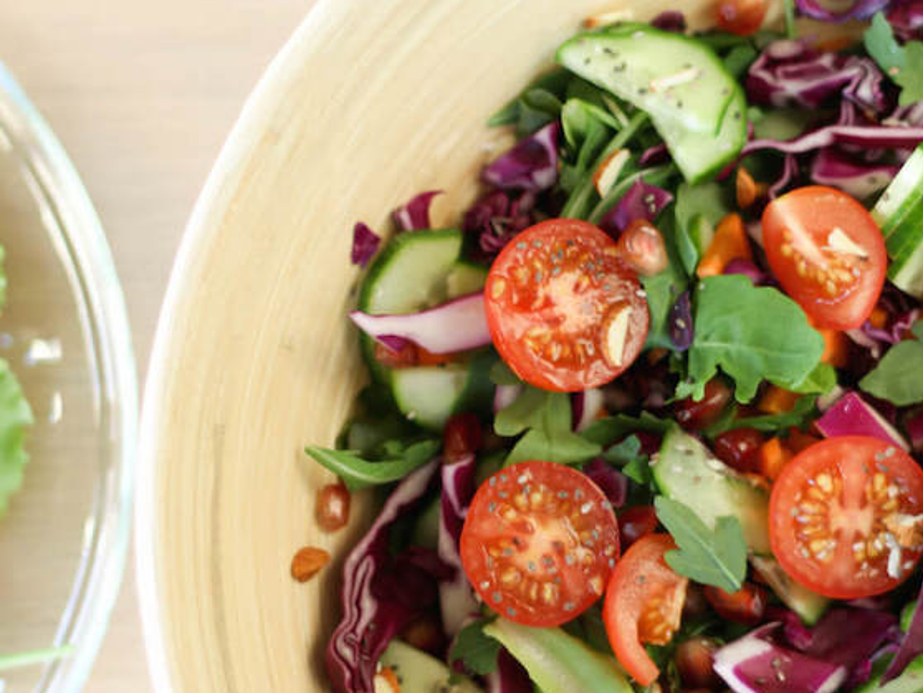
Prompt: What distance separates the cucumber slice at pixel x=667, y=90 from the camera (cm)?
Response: Close to 37.5 cm.

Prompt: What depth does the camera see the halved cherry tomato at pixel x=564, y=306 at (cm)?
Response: Roughly 36.2 cm from the viewpoint.

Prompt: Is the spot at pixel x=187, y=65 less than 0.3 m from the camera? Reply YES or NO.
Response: NO

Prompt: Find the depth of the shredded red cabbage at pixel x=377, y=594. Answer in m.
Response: It's about 0.376 m away.

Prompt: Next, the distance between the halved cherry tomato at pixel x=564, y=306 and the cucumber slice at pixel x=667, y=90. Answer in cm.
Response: About 4.3 cm apart.

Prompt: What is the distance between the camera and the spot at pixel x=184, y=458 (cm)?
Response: About 35.3 cm.

